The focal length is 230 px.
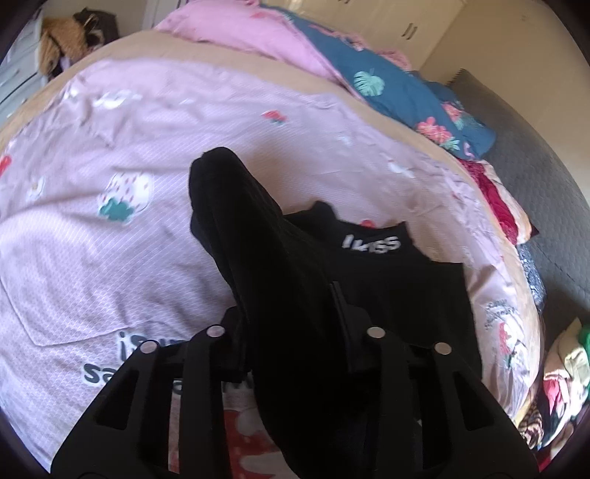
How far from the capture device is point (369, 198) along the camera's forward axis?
33.8 centimetres

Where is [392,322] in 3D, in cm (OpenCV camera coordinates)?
(10.9, 9.7, 22.0)

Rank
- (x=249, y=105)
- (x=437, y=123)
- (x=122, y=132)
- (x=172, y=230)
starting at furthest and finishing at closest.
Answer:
(x=437, y=123), (x=249, y=105), (x=122, y=132), (x=172, y=230)

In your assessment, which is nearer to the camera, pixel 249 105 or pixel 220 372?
pixel 220 372

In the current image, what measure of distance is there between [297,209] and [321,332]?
19.1cm

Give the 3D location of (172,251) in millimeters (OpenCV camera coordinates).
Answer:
(-110, 15, 184)

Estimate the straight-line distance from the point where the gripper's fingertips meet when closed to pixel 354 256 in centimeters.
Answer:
14.3

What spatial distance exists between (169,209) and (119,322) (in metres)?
0.118

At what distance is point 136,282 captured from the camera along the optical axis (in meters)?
0.153

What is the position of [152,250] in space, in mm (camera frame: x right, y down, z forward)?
(-126, 14, 173)

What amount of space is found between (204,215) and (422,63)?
3.075 m

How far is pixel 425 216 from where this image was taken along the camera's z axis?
1.284 feet

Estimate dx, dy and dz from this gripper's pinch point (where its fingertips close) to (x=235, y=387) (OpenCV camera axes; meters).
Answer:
(-0.048, 0.088, 0.018)

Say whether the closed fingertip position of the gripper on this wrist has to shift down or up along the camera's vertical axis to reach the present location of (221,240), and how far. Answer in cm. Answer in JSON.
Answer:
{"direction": "up", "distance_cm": 3.2}

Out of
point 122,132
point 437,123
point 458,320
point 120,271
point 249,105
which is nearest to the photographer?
point 120,271

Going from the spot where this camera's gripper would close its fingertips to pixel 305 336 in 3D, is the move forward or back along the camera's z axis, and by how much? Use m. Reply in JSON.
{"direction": "back", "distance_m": 0.047}

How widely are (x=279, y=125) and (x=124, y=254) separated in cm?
29.4

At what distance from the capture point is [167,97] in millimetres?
282

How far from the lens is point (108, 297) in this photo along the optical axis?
13.5 cm

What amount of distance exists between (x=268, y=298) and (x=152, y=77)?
0.431 meters

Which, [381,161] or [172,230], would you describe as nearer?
[172,230]

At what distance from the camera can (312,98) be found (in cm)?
47.4

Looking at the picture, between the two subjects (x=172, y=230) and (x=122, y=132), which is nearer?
(x=172, y=230)

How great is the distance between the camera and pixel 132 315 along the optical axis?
13.9cm

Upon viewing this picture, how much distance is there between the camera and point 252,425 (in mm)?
133

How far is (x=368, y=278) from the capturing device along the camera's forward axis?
24.5 centimetres

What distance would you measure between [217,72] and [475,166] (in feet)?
4.259
